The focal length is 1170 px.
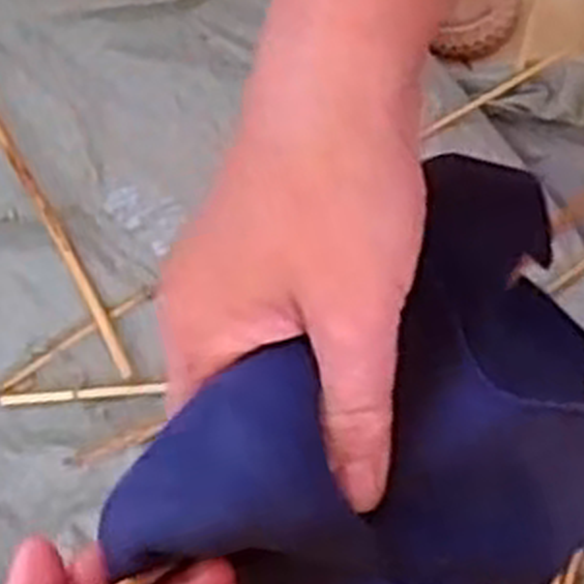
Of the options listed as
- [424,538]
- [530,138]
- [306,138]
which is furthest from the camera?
[530,138]

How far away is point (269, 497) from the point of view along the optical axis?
29.0cm

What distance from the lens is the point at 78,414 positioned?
0.72m

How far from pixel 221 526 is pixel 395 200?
8.9 centimetres

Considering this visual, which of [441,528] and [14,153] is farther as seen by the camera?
[14,153]

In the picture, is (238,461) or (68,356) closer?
(238,461)

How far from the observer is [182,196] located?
28.80 inches

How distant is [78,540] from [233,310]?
0.42 metres

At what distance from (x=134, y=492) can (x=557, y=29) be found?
558mm

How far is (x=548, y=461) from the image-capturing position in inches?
12.63

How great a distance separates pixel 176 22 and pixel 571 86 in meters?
0.25

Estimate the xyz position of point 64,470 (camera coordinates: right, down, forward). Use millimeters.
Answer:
(-130, 102, 702)

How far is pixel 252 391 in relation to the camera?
29.9cm

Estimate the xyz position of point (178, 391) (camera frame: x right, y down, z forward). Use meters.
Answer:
(-0.030, 0.026, 0.316)

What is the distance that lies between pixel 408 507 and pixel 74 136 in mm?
470

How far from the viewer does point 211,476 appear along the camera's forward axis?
0.944 feet

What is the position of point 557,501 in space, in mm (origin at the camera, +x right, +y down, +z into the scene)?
(74, 59, 327)

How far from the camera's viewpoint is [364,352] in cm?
30.0

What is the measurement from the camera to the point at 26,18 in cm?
73.6

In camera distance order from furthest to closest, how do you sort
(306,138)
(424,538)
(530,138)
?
(530,138) → (424,538) → (306,138)

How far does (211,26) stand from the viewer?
0.73 m

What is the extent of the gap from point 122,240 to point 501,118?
24.6cm
